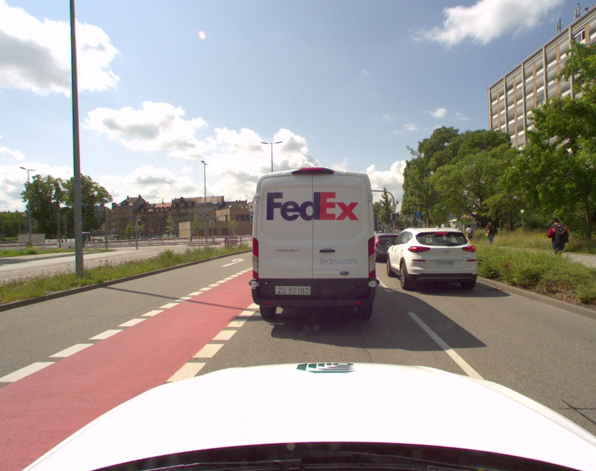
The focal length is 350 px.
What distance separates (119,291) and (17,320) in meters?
3.09

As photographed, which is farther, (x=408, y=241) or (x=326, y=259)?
(x=408, y=241)

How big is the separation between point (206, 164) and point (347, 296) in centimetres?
5238

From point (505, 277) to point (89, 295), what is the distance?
421 inches

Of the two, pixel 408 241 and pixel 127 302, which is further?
pixel 408 241

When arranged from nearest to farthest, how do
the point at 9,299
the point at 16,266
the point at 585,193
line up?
the point at 9,299, the point at 585,193, the point at 16,266

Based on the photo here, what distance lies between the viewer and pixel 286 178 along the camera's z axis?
548cm

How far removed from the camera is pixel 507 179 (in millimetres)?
16879

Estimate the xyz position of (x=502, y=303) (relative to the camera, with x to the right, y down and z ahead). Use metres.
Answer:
(4.33, 1.41, 7.05)

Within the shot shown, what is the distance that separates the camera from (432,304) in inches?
303

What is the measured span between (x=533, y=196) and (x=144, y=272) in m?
18.3

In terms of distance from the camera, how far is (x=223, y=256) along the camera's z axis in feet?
71.2

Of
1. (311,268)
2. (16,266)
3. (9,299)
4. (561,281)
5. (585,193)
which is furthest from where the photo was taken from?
(16,266)

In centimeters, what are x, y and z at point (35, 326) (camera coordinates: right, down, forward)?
(-435, 149, 609)

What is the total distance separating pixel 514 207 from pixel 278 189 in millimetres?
31196

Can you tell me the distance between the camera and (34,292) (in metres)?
8.37

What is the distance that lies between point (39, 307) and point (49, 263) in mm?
18358

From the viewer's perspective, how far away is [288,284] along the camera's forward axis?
17.7 ft

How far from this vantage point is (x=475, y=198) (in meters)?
34.3

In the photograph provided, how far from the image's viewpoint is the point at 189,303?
7.77 metres

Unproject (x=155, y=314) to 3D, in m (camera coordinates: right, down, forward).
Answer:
(-2.65, 1.46, 6.72)

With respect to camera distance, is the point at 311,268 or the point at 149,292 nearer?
the point at 311,268

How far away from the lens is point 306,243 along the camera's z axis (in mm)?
5397
